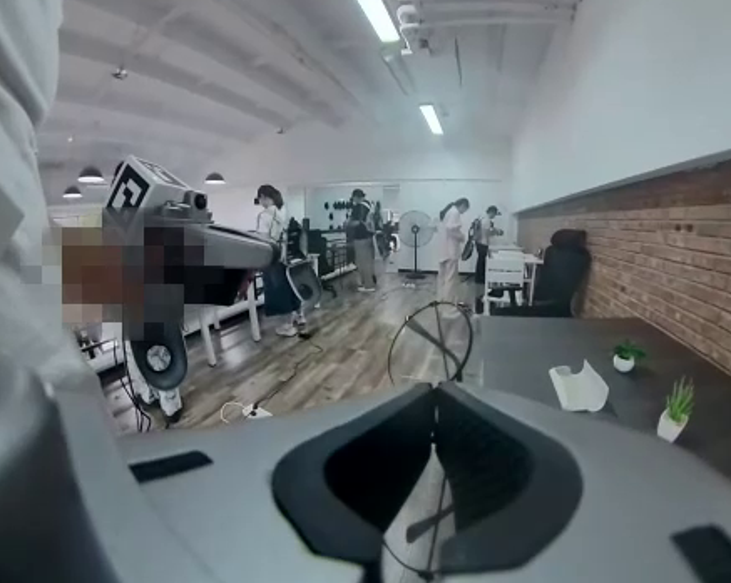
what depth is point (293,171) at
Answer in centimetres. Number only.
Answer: 550.6
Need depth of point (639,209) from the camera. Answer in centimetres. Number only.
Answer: 72.5
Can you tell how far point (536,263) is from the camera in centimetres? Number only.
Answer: 242.1
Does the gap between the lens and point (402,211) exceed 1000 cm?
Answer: no
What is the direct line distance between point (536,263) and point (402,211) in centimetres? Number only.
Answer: 312.4
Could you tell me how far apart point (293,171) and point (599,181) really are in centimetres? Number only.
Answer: 586.8
